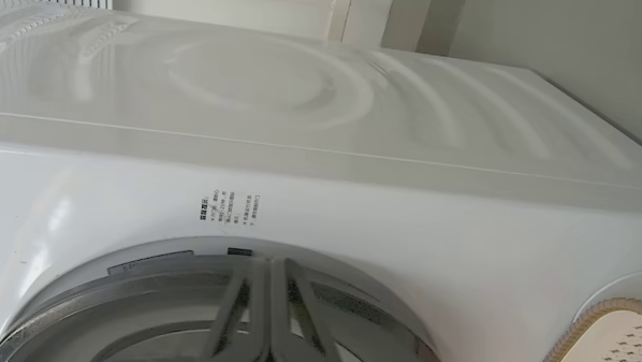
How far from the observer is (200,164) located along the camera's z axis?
15.44 inches

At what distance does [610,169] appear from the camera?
1.797ft

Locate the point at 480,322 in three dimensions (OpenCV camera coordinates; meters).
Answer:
(0.146, 0.132, 0.506)

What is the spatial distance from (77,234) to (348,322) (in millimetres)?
231

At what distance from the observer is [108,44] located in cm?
59.6

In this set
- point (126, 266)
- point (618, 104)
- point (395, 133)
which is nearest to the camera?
point (126, 266)

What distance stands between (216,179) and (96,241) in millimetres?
114

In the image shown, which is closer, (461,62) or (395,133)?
(395,133)

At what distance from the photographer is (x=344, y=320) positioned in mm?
433

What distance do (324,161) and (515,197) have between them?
0.511ft

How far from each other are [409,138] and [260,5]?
37.33 inches

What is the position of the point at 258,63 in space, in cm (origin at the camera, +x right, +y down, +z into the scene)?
(-7.7, -13.7, 63.8)

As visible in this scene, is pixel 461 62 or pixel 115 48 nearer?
pixel 115 48

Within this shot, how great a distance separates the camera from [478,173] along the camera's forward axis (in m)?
0.476

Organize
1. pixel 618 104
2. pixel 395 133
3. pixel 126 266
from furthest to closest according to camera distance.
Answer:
pixel 618 104 → pixel 395 133 → pixel 126 266

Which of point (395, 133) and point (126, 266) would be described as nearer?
point (126, 266)

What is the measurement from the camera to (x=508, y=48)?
97.1 cm

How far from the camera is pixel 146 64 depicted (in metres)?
0.560

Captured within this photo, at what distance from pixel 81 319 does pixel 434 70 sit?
1.894 ft

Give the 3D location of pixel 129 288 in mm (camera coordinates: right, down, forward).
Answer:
(-150, 83, 393)

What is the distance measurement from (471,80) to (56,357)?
2.010 ft

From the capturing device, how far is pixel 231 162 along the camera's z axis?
403mm

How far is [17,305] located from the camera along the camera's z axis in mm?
428
